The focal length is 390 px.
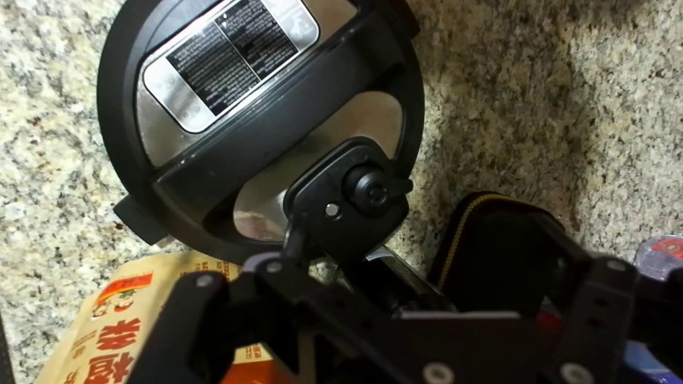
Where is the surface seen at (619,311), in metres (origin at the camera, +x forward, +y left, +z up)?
(0.089, -0.062, -0.027)

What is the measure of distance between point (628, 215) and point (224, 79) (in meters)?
0.43

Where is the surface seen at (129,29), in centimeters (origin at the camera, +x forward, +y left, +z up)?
(21.8, 11.9, 9.1)

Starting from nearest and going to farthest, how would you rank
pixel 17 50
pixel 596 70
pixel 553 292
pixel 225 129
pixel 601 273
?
pixel 601 273
pixel 553 292
pixel 225 129
pixel 17 50
pixel 596 70

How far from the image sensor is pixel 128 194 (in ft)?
0.87

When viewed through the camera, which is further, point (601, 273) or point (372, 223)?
point (372, 223)

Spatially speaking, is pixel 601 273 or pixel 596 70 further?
pixel 596 70

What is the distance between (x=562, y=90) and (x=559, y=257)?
0.959ft

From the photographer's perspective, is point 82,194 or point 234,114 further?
point 82,194

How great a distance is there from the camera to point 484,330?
3.62 inches

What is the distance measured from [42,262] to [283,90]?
0.21 metres

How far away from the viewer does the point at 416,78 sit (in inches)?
11.05

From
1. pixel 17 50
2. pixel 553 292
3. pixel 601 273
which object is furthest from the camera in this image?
pixel 17 50

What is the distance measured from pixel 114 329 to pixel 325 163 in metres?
0.16

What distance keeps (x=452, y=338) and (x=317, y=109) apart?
154mm

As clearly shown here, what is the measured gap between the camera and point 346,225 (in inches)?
10.74

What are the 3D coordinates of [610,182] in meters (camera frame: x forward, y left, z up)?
(0.406, -0.276, 0.010)

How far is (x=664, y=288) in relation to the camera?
11.2cm

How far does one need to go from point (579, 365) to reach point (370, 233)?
0.21 m

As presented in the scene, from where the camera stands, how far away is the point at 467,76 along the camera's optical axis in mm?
333

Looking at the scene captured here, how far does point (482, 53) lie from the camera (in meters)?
0.33

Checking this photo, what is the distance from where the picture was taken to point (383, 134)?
27.5 cm

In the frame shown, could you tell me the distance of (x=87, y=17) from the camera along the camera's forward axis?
0.25 meters
